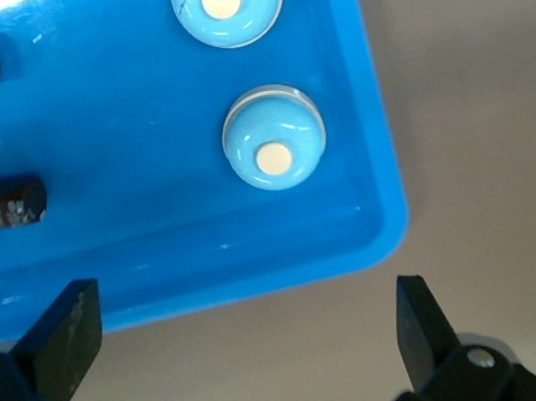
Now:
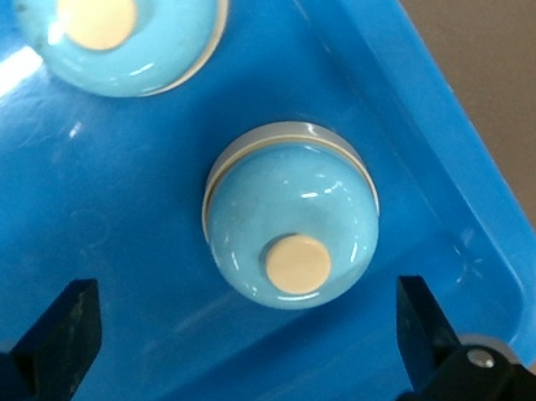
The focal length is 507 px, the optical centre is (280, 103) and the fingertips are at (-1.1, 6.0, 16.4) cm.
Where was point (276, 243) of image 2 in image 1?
[266, 144]
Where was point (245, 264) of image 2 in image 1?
[244, 152]
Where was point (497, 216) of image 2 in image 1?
[387, 179]
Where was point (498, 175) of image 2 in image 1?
[394, 157]
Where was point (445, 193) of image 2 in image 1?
[362, 153]
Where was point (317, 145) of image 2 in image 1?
[300, 102]
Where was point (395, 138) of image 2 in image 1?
[344, 114]
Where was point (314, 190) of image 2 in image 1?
[293, 125]
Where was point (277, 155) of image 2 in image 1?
[277, 101]
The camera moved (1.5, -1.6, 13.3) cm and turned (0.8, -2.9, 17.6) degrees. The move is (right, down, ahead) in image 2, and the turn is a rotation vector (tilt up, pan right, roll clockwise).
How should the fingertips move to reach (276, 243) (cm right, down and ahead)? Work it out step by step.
Same point in image 1: (266, 144)
Lens distortion: small
With the camera's turn undone = (266, 144) rotated by (-0.8, 2.9, -17.6) degrees = (305, 149)
Disparity in y = 149 − 243 = -94 px
Pixels from centre = 149 − 103 = 46 px
Depth = (focal length × move down − pixels from centre × move ahead) / disparity = (507 × (-1.6) − 46 × 13.3) / (-94) = (-811.2 − 611.8) / (-94) = -1423 / (-94) = 15.1 cm
Right of the camera = (x − centre x) × depth / focal length = (276 − 280) × 15.1 / 507 = -0.1 cm
Down from the camera = (y − centre y) × depth / focal length = (243 − 103) × 15.1 / 507 = 4.2 cm
Offset = (right, down, depth) − fingertips = (-0.1, 4.2, 15.1) − (-1.1, 6.0, 16.4) = (1.0, -1.8, -1.3) cm
Would closing now pinch that exact spot? no
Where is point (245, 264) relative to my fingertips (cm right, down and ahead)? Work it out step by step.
Same point in image 1: (244, 152)
Lens distortion: small
With the camera's turn undone = (244, 152) rotated by (-0.8, 2.9, -17.6) degrees = (287, 164)
Disparity in y = 164 − 264 = -100 px
Pixels from centre = 164 − 103 = 61 px
Depth = (focal length × move down − pixels from centre × move ahead) / disparity = (507 × (-1.6) − 61 × 13.3) / (-100) = (-811.2 − 811.3) / (-100) = -1622.5 / (-100) = 16.2 cm
Right of the camera = (x − centre x) × depth / focal length = (245 − 280) × 16.2 / 507 = -1.1 cm
Down from the camera = (y − centre y) × depth / focal length = (264 − 103) × 16.2 / 507 = 5.1 cm
Offset = (right, down, depth) − fingertips = (-1.1, 5.1, 16.2) − (-1.1, 6.0, 16.4) = (0.0, -0.9, -0.2) cm
Would closing now pinch that exact spot? yes
